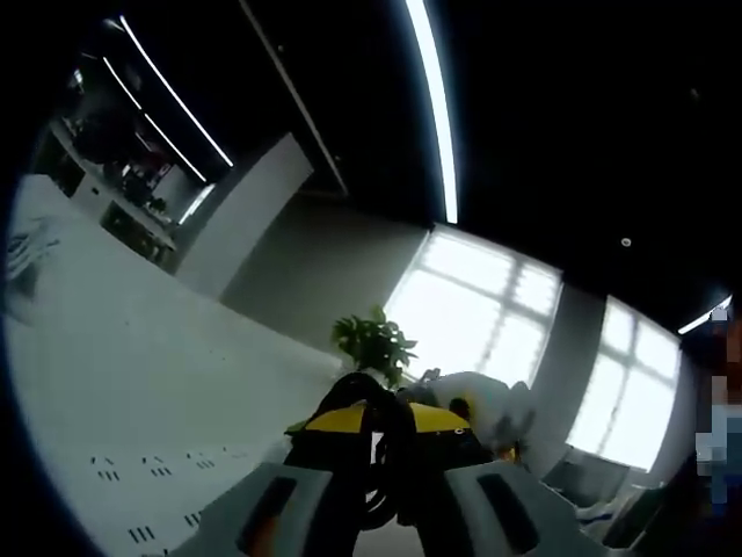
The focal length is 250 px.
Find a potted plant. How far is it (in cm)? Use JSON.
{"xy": [375, 342], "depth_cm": 95.8}
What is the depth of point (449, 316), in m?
2.471
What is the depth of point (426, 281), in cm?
267.4
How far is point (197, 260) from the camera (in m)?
1.935
